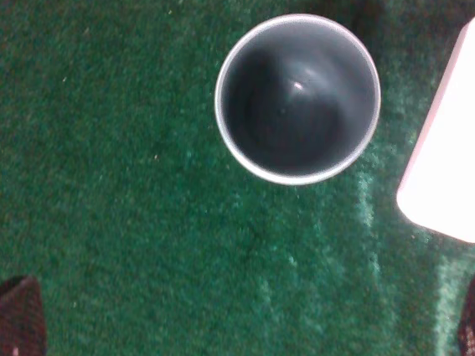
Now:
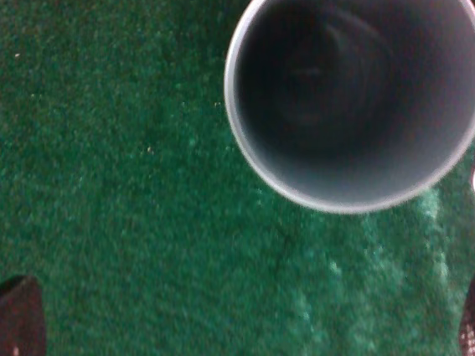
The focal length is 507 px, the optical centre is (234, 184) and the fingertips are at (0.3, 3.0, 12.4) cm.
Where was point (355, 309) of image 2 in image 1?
[306, 296]
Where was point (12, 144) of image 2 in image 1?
[51, 146]
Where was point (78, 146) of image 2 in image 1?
[102, 151]
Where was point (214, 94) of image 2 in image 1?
[208, 119]
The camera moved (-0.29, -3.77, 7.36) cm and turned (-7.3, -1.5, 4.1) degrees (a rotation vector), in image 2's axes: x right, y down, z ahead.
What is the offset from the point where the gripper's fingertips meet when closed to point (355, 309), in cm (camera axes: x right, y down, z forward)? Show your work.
Match in image 1: (306, 296)
Lens distortion: small
Without the rotation = (306, 296) rotated by (7.3, 1.5, -4.1) degrees = (324, 224)
Disparity in y = 224 - 309 = -85 px
Pixels from centre = 224 - 184 = 40 px
Depth = (focal length * move down - pixels from centre * move ahead) / disparity = (507 * (-3.77) - 40 * 7.36) / (-85) = (-1911.39 - 294.4) / (-85) = -2205.79 / (-85) = 26.0 cm
Right of the camera = (x - centre x) * depth / focal length = (355 - 234) * 26.0 / 507 = 6.2 cm
Down from the camera = (y - centre y) * depth / focal length = (309 - 184) * 26.0 / 507 = 6.4 cm
From the fingertips = (right, down, depth) - fingertips = (6.2, 6.4, 26.0) - (0.3, 3.0, 12.4) = (5.9, 3.4, 13.6) cm
Between the fingers? no
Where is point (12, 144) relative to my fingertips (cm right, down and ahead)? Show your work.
Match in image 1: (51, 146)
Lens distortion: small
Without the rotation = (51, 146) rotated by (7.3, 1.5, -4.1) degrees = (58, 94)
Disparity in y = 94 - 144 = -50 px
Pixels from centre = 94 - 184 = -90 px
Depth = (focal length * move down - pixels from centre * move ahead) / disparity = (507 * (-3.77) - (-90) * 7.36) / (-50) = (-1911.39 - (-662.4)) / (-50) = -1248.99 / (-50) = 25.0 cm
Right of the camera = (x - centre x) * depth / focal length = (12 - 234) * 25.0 / 507 = -10.9 cm
Down from the camera = (y - centre y) * depth / focal length = (144 - 184) * 25.0 / 507 = -2.0 cm
From the fingertips = (right, down, depth) - fingertips = (-10.9, -2.0, 25.0) - (0.3, 3.0, 12.4) = (-11.2, -5.0, 12.6) cm
Between the fingers? no
